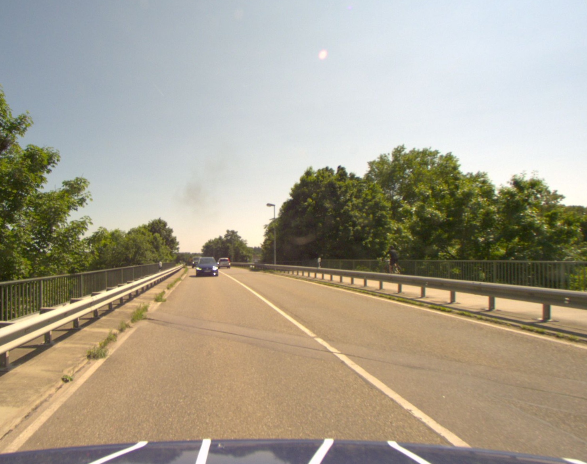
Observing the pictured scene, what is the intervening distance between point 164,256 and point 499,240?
37980mm

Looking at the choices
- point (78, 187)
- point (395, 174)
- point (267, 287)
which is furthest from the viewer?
point (395, 174)

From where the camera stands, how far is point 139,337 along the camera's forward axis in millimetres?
6918

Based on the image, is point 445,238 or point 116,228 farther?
point 116,228

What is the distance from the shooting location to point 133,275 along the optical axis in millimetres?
16189

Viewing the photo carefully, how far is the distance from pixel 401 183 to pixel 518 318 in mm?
51357

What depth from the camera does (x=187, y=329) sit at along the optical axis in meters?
7.75

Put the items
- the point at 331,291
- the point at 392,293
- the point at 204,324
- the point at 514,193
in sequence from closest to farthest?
the point at 204,324 < the point at 392,293 < the point at 331,291 < the point at 514,193

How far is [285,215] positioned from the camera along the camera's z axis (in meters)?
43.1

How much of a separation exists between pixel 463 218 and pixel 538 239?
402 cm

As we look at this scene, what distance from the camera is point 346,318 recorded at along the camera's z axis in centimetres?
905

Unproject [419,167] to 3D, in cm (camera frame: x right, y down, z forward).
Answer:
(1516, -806, 5264)

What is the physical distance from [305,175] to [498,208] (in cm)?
2125

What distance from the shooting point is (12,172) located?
32.1ft

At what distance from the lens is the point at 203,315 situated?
30.7ft

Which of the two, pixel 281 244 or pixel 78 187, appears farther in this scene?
pixel 281 244

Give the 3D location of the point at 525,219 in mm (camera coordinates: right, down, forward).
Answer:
(11169, -497, 21693)

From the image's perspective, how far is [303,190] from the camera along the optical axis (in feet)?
137

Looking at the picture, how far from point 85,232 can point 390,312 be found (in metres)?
8.54

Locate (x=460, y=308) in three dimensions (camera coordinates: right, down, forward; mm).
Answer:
(4029, 1985, 10342)

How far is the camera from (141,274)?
61.2 feet

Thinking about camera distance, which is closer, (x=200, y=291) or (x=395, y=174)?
(x=200, y=291)

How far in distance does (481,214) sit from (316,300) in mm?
14638
